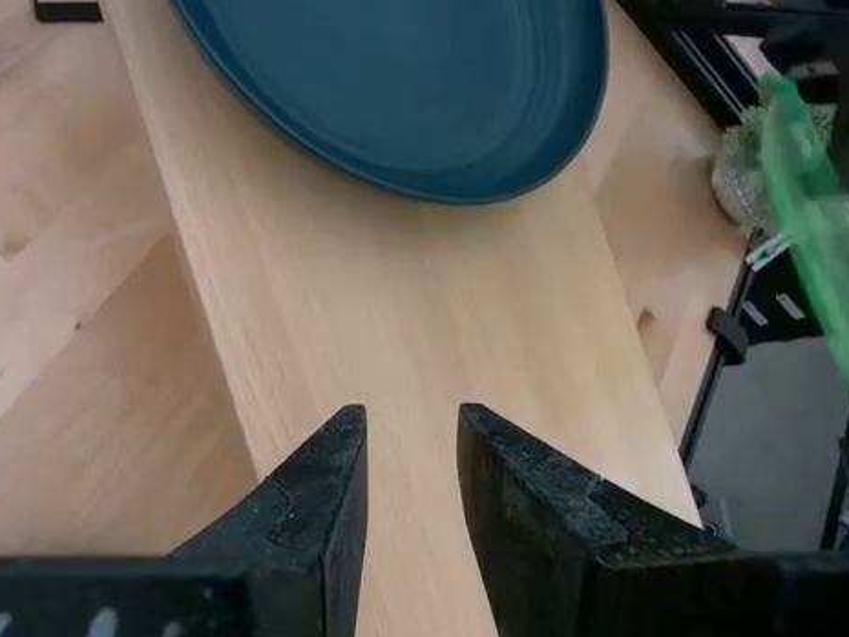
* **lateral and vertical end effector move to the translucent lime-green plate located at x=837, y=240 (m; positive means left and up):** (-0.20, +0.00)
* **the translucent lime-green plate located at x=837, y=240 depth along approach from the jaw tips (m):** 0.17
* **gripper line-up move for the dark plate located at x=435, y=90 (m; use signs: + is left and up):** (-0.02, +0.06)
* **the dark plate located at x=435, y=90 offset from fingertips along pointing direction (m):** 0.15
